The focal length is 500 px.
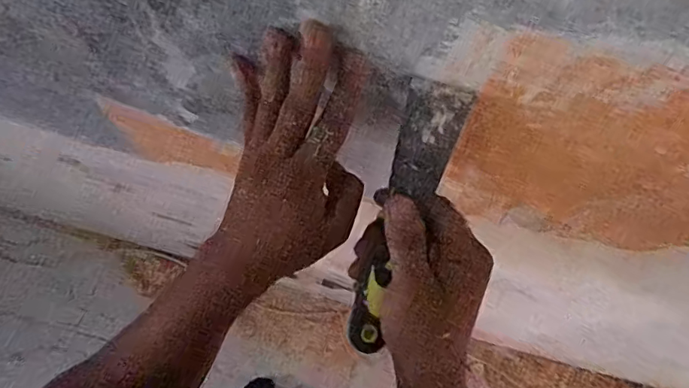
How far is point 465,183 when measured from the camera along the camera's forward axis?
430mm

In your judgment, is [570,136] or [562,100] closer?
[562,100]

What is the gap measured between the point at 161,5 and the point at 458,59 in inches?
7.10

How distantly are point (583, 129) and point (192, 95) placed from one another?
0.293 metres

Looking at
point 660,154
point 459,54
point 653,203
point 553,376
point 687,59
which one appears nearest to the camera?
point 687,59

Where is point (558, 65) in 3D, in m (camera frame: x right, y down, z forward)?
(0.108, -0.065, 0.254)

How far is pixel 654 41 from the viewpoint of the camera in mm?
224

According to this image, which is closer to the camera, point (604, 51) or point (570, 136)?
point (604, 51)

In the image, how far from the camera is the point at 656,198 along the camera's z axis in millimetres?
363

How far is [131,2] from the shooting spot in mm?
307

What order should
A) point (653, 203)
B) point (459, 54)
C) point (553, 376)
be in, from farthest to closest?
point (553, 376)
point (653, 203)
point (459, 54)

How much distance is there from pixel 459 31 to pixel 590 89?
79 mm

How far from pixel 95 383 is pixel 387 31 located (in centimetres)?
33.9

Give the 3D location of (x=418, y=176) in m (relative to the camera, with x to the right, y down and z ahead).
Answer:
(0.048, -0.011, 0.324)

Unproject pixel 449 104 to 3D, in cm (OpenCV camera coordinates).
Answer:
(6.3, -5.4, 30.4)

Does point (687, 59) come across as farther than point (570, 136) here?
No

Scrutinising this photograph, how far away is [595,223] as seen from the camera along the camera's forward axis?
0.439 m

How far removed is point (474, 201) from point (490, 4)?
10.01 inches

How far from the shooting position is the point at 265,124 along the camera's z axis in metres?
0.322

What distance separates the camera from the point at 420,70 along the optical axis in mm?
286

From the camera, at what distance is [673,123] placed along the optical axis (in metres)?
0.277

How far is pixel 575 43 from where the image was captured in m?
0.236

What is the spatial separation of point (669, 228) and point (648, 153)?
13.4 centimetres
